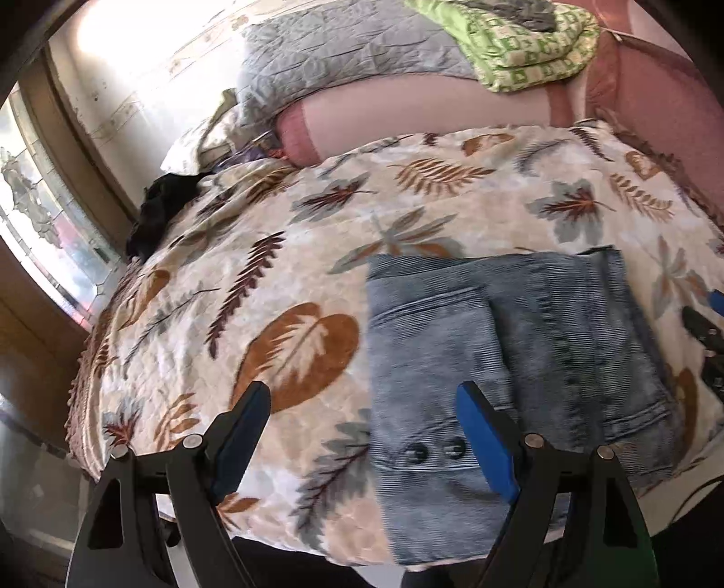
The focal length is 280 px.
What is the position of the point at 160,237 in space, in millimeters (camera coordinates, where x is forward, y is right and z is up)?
(604, -557, 204)

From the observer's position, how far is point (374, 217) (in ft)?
1.21

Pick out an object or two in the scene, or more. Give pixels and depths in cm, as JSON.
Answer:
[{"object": "pants", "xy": [512, 362], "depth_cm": 14.3}, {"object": "bed", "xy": [294, 272], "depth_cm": 34.6}]

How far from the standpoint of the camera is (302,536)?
16.7 cm

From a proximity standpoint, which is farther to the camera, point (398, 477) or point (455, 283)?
point (455, 283)

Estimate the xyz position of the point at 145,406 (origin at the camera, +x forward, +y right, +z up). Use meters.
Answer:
(0.270, -0.287, -0.126)

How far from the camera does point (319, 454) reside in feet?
0.64

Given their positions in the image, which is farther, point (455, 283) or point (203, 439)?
point (455, 283)

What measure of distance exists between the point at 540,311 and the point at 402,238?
0.20 metres

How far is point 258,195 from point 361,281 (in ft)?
1.34

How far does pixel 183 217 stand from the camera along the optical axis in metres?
0.64

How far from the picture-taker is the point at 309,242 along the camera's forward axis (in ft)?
1.23

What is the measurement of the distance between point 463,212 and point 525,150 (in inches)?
10.38

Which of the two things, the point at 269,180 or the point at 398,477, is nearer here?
the point at 398,477

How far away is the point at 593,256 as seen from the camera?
6.32 inches

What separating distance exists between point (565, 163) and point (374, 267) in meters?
0.43

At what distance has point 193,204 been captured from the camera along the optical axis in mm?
655

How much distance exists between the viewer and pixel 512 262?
175 mm
